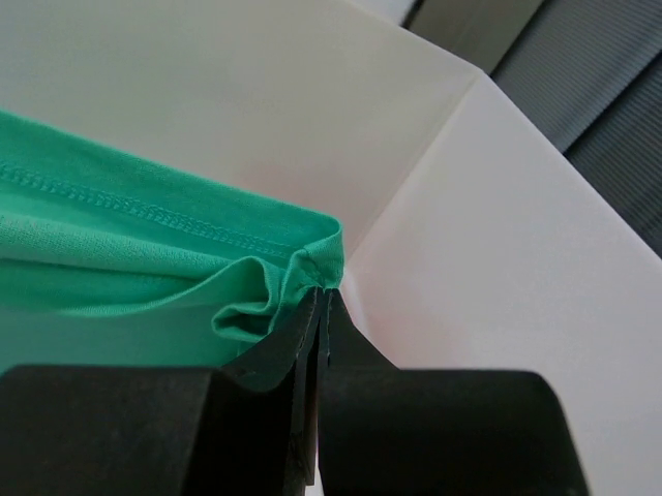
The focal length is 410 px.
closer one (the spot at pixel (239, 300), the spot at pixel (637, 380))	spot at pixel (239, 300)
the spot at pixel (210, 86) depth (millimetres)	562
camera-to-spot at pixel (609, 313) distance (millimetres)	385
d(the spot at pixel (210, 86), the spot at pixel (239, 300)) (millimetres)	490
